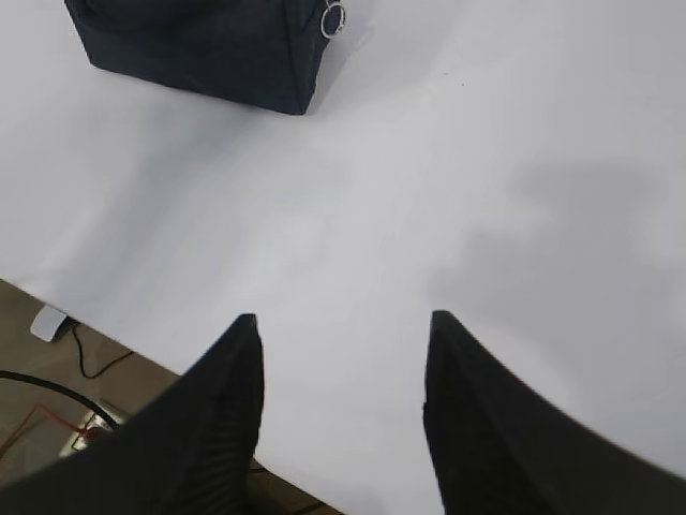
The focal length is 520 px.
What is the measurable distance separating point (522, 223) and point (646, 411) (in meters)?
0.16

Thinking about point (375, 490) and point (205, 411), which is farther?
point (375, 490)

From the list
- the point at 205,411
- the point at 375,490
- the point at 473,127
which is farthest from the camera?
the point at 473,127

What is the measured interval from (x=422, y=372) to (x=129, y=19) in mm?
357

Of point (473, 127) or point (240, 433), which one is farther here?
point (473, 127)

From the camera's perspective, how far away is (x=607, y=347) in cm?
38.1

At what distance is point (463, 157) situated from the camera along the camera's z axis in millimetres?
462

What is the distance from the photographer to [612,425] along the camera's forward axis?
356mm

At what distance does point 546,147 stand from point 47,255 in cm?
42.6

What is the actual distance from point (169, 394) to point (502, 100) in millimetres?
467

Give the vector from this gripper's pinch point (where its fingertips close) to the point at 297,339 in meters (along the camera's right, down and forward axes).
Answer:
(-0.034, 0.050, 0.268)

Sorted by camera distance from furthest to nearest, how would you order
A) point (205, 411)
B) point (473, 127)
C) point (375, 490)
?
point (473, 127) → point (375, 490) → point (205, 411)

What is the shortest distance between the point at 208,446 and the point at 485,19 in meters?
0.55

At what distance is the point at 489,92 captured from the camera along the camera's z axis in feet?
1.62

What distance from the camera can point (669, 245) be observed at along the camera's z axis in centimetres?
41.7

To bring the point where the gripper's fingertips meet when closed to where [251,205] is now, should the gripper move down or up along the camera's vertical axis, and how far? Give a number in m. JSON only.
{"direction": "up", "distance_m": 0.053}

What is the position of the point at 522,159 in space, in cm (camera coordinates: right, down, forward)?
(15.4, -6.8, 45.9)

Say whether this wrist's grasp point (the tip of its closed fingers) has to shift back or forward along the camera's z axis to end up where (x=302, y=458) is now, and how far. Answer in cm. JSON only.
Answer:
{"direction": "forward", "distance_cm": 23.1}

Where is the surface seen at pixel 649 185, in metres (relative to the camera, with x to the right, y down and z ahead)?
(0.253, -0.044, 0.443)

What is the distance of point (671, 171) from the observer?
449 millimetres

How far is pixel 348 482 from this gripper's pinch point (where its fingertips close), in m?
0.26

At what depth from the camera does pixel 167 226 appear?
0.43 m

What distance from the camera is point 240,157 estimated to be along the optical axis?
1.533 feet

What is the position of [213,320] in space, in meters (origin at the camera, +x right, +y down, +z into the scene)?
(-0.099, 0.062, 0.397)

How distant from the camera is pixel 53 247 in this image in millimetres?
427

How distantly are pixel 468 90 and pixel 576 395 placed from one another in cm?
28.3

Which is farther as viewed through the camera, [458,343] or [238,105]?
[238,105]
